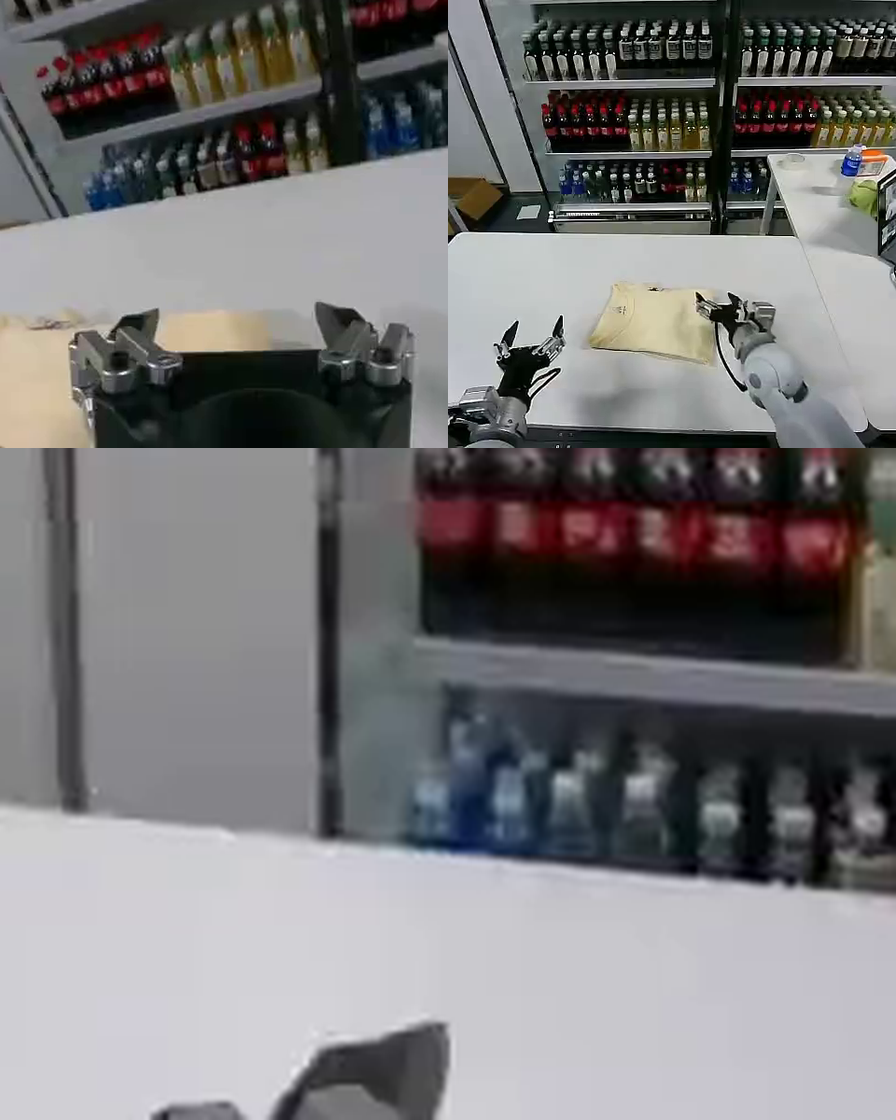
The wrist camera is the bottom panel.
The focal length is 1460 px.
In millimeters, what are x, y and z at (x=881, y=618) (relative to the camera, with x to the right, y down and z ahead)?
(412, -157, 1338)

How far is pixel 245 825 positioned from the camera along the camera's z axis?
2.247m

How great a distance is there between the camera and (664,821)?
143.2 centimetres

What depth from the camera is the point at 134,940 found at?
23.97 inches

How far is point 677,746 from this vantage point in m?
1.589

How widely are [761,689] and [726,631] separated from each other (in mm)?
80

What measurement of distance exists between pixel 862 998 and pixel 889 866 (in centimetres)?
86.3

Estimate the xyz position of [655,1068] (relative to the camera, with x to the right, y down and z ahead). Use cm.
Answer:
(7.3, 9.8, 50.4)

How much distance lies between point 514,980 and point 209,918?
0.454 feet

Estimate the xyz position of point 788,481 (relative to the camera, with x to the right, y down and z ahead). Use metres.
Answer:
(0.326, -0.289, 1.349)

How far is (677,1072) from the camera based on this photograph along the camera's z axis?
19.69 inches

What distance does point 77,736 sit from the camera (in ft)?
7.427

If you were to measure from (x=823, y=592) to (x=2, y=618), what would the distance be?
1.338m

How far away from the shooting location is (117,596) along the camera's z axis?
7.215 ft

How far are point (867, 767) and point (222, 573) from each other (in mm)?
1028

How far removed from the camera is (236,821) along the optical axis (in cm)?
224.5

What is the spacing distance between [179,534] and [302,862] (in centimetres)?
154.1

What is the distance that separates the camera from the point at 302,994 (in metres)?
0.564
